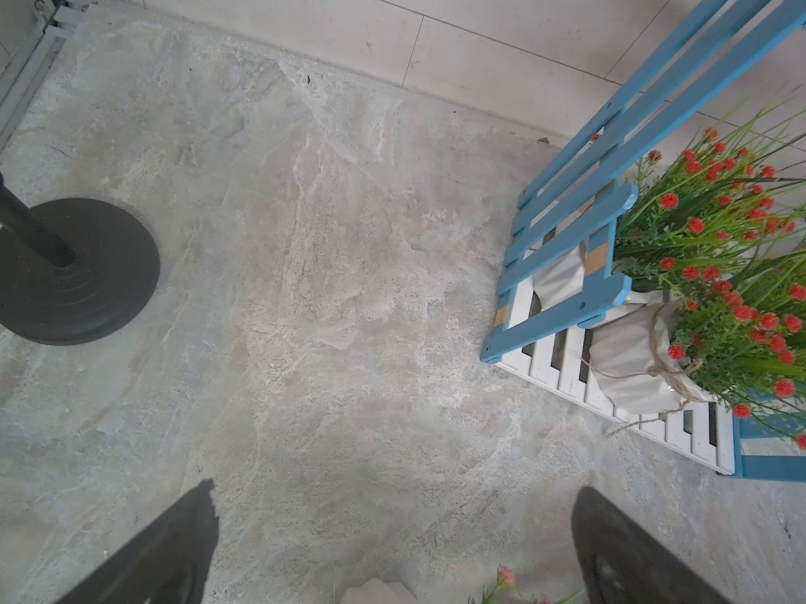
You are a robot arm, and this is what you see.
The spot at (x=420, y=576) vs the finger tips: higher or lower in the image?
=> In the image, the spot at (x=420, y=576) appears lower than the finger tips.
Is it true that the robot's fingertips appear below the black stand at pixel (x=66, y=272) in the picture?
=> Yes.
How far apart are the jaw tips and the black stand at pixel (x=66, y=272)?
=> 31.9 centimeters in a straight line.
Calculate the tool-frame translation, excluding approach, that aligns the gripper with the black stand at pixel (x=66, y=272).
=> Move the gripper 25.2 centimeters left and 3.3 centimeters down.
